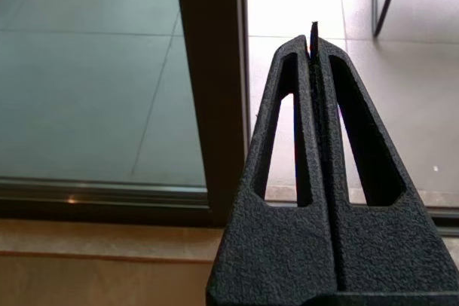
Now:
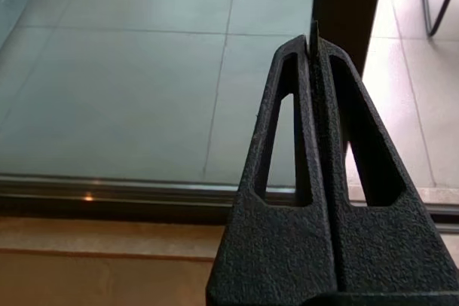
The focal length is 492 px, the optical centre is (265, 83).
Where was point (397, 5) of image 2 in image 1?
[346, 6]
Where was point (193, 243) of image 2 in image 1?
[110, 242]
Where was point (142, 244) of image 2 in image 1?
[61, 243]
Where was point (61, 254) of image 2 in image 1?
out of view
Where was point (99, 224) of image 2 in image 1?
[20, 224]
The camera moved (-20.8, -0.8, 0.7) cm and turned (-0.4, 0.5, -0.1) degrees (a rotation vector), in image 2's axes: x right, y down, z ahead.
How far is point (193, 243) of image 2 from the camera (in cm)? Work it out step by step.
Match in image 1: (110, 242)
Lens distortion: small
With the camera's turn undone = (110, 242) rotated by (0.4, -0.5, 0.1) degrees = (105, 238)
Parallax in x = 105 - 193 = -88 px
Pixels from centre = 105 - 265 = -160 px
Depth = (focal length * move right - pixels from centre * move ahead) / parallax = (492 * (-20.8) - (-160) * 0.7) / (-88) = (-10233.6 - (-112)) / (-88) = -10121.6 / (-88) = 115.0 cm
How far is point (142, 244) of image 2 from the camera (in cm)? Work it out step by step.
Match in image 1: (61, 243)
Lens distortion: small
With the camera's turn undone = (61, 243) rotated by (0.4, -0.5, 0.1) degrees = (56, 239)
Parallax in x = 56 - 142 = -86 px
Pixels from centre = 56 - 265 = -209 px
Depth = (focal length * move right - pixels from centre * move ahead) / parallax = (492 * (-20.8) - (-209) * 0.7) / (-86) = (-10233.6 - (-146.3)) / (-86) = -10087.3 / (-86) = 117.3 cm
